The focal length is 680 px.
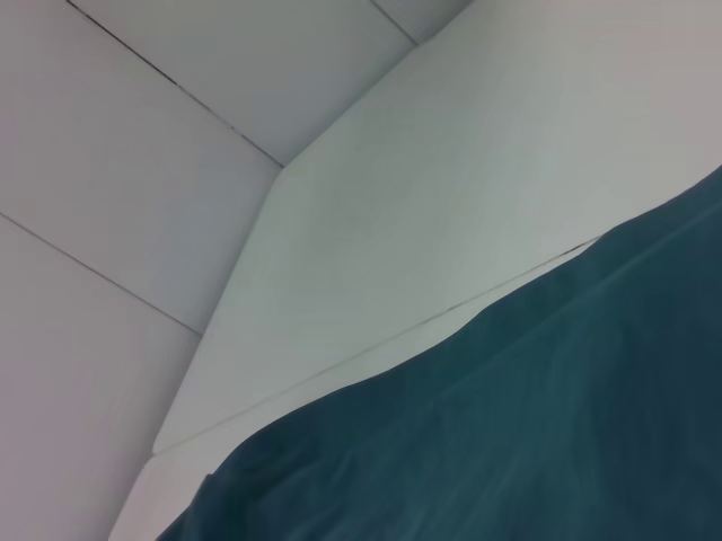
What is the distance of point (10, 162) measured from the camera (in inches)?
39.69

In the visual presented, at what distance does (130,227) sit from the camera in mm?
1107

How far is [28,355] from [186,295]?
0.262 metres

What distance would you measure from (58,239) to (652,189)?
87.3 cm

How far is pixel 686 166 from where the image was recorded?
1.367 ft

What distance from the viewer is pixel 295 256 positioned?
957 mm

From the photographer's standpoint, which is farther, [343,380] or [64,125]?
[64,125]

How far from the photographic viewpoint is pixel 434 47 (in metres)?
1.005

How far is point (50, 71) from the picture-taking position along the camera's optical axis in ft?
3.570

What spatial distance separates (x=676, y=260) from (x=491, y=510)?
17.1 cm

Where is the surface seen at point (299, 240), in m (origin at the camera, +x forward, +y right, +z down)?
(0.981, -0.099, -0.046)

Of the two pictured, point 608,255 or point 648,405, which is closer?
point 648,405

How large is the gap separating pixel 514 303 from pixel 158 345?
29.60 inches

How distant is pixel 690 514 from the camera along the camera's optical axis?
0.289 m

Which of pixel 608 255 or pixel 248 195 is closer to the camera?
pixel 608 255

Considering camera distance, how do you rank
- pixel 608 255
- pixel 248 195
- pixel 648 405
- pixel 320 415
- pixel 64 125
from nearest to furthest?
pixel 648 405
pixel 608 255
pixel 320 415
pixel 64 125
pixel 248 195

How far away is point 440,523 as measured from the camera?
15.88 inches

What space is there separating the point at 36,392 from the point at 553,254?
77.0 centimetres

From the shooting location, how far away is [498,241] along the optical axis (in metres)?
0.541

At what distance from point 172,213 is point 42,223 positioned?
0.693ft

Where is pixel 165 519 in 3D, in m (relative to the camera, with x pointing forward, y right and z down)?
(0.769, -0.227, 0.275)

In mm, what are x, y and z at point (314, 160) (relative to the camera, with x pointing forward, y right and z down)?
(1195, -95, -197)

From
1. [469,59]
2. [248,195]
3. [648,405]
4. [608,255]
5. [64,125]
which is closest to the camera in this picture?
[648,405]
